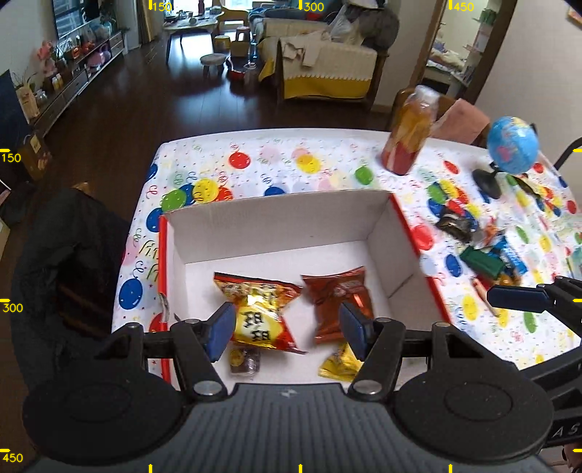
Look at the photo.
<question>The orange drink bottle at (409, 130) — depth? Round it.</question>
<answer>17 inches</answer>
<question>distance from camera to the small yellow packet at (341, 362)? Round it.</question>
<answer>11 inches</answer>
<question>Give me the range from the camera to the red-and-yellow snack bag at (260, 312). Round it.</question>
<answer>11 inches</answer>
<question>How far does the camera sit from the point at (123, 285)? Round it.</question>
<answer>13 inches</answer>
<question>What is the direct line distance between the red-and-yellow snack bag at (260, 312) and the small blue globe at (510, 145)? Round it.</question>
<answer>23 inches</answer>
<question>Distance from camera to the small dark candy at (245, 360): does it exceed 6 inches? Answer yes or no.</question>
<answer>Yes</answer>
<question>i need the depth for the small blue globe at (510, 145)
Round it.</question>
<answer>16 inches</answer>
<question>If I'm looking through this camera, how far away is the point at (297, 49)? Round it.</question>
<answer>58 inches</answer>
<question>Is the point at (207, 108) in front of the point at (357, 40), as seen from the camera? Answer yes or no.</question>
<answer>No</answer>
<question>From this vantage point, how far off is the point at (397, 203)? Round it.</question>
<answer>12 inches</answer>
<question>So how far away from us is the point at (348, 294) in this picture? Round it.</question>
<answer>12 inches</answer>
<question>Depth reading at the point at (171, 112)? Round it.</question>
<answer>72 inches</answer>
